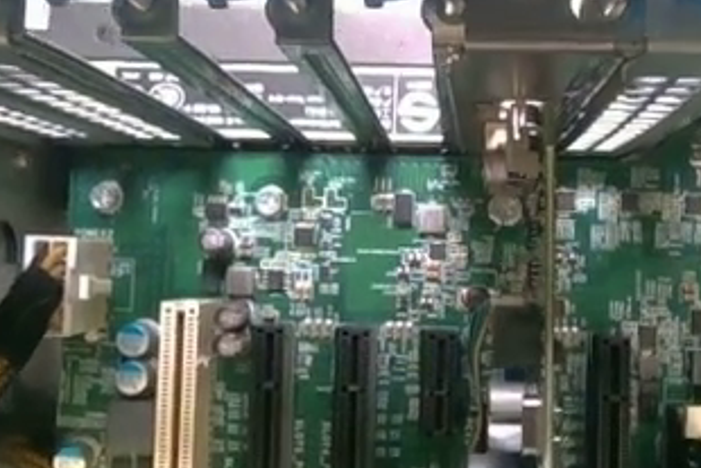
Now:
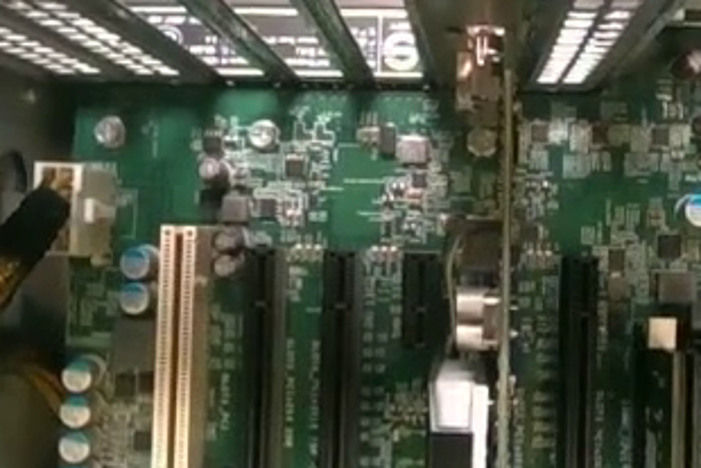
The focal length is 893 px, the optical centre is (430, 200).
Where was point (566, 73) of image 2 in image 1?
[599, 143]
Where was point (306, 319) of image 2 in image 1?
[316, 399]
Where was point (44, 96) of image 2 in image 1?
[36, 160]
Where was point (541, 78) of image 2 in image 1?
[571, 146]
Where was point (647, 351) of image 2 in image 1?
[684, 440]
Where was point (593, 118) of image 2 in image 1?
[623, 185]
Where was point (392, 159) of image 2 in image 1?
[408, 228]
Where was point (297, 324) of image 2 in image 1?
[306, 404]
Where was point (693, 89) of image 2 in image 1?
out of view
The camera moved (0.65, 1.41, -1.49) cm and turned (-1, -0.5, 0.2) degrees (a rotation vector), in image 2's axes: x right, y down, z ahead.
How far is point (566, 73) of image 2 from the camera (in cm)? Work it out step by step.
In image 1: (599, 143)
Lens distortion: small
With the camera's turn undone = (599, 143) rotated by (1, 0.5, -0.2) degrees = (607, 127)
Parallax in y = 127 - 73 = 54 px
Pixels from centre = 127 - 200 = -73 px
Depth = (focal length · move down - pixels from centre · move ahead) / parallax = (893 · 1.41 - (-73) · (-1.49)) / 54 = (1259.13 - 108.77) / 54 = 1150.36 / 54 = 21.3 cm
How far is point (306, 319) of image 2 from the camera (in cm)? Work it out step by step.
In image 1: (316, 399)
Lens distortion: small
With the camera's turn undone = (316, 399) rotated by (1, 0.5, -0.2) degrees = (325, 383)
Parallax in y = 383 - 319 = 64 px
Pixels from centre = 383 - 200 = 183 px
Depth = (focal length · move down - pixels from centre · move ahead) / parallax = (893 · 1.41 - 183 · (-1.49)) / 64 = (1259.13 - (-272.67)) / 64 = 1531.8 / 64 = 23.9 cm
